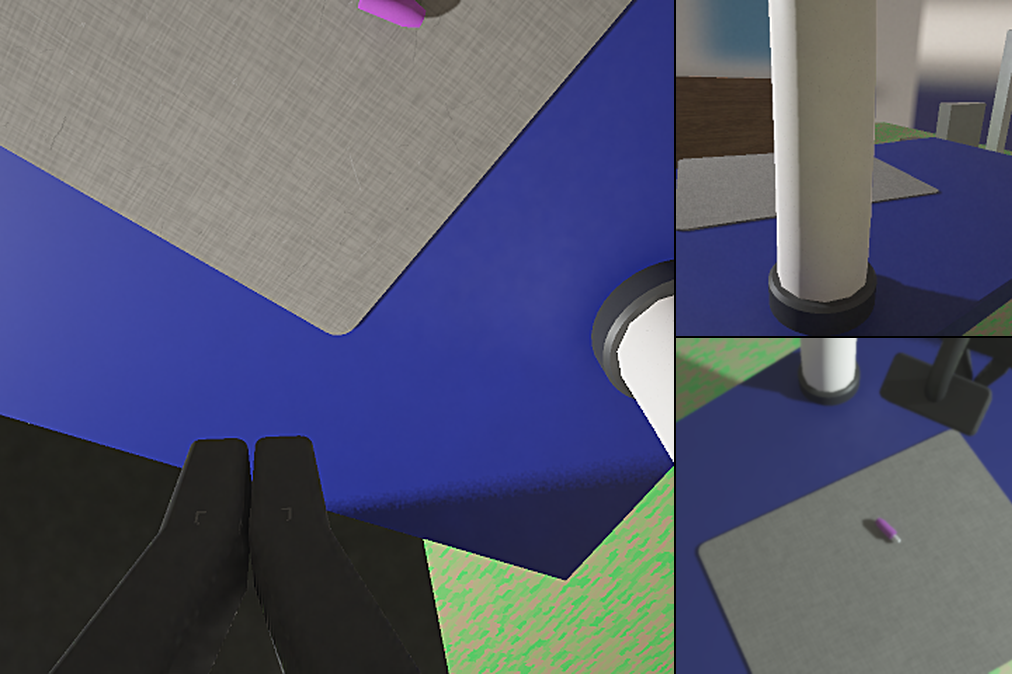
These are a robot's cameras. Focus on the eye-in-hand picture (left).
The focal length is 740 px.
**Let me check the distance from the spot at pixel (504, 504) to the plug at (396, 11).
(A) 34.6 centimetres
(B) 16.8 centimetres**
(A)

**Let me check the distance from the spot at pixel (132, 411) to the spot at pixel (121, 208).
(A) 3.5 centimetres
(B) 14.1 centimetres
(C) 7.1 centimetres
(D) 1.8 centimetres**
(B)

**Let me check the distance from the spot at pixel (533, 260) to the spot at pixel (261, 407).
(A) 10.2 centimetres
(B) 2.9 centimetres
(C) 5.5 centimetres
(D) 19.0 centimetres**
(D)

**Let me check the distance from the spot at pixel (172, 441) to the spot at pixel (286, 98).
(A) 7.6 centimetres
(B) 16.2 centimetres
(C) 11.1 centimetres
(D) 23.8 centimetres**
(D)

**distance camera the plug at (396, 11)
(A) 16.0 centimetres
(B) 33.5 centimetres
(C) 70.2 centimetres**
(B)

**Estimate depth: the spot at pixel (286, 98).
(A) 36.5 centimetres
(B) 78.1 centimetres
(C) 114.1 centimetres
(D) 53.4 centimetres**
(A)

